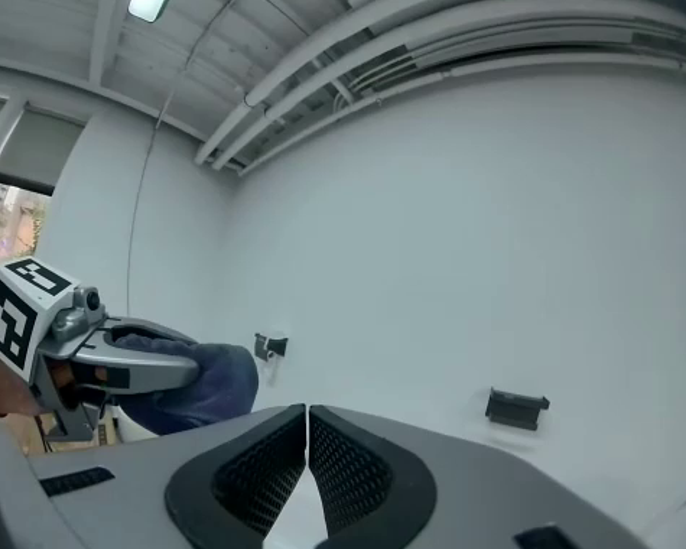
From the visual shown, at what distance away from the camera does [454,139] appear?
2.881 feet

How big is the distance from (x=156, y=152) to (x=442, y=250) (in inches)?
87.89

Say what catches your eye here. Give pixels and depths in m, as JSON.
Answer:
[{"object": "cloth", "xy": [213, 377], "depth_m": 0.144}]

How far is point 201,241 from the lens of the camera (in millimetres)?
1705

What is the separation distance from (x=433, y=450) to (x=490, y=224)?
86.4cm

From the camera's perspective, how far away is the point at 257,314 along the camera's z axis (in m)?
1.294

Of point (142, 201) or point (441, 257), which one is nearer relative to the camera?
point (441, 257)

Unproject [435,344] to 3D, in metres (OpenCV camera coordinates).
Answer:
(0.328, 0.237, 0.721)

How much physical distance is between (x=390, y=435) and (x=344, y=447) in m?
0.019

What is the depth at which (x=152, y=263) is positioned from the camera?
1.347 m

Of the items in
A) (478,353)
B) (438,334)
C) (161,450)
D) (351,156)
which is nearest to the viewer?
(161,450)

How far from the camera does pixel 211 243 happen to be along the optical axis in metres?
1.783

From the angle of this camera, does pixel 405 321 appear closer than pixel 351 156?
Yes

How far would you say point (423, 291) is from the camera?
2.621ft

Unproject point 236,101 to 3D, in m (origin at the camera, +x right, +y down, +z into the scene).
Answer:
(-0.783, -1.400, 1.380)

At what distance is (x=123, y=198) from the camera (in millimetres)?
1161

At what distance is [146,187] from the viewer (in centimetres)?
131.0

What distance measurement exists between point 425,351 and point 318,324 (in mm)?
504
